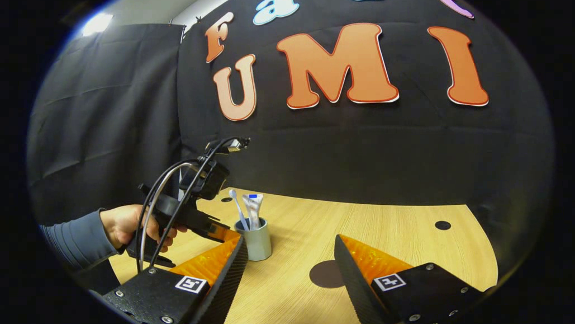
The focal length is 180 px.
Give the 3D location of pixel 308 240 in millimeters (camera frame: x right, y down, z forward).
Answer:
(49, 213, 385)

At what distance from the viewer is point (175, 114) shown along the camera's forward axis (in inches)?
32.88

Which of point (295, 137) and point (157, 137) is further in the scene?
point (157, 137)

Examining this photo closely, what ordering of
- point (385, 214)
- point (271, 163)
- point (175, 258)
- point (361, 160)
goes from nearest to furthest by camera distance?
point (175, 258)
point (385, 214)
point (361, 160)
point (271, 163)

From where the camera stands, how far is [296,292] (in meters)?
0.222

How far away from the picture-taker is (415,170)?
43.7 cm

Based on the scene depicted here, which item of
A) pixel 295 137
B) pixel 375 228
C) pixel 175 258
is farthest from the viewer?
pixel 295 137

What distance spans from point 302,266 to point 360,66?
60.2 centimetres

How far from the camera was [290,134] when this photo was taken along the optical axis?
2.085 feet

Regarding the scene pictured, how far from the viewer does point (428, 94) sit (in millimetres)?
345

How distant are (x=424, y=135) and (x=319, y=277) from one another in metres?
0.485

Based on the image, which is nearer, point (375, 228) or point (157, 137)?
point (375, 228)

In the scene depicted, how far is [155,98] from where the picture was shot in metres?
0.734

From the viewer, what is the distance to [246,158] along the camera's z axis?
0.788 meters

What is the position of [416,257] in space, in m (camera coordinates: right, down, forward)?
(0.263, 0.221, 0.238)

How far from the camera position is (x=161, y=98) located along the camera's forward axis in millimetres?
761

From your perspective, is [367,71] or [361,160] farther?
[361,160]

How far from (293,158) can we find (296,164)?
3.1 cm

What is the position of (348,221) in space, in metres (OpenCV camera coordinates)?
(0.171, 0.190, 0.453)

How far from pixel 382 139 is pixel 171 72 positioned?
1165 mm

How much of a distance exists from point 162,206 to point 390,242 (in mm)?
454

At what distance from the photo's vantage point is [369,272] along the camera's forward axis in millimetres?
82

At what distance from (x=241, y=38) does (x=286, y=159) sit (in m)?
0.671
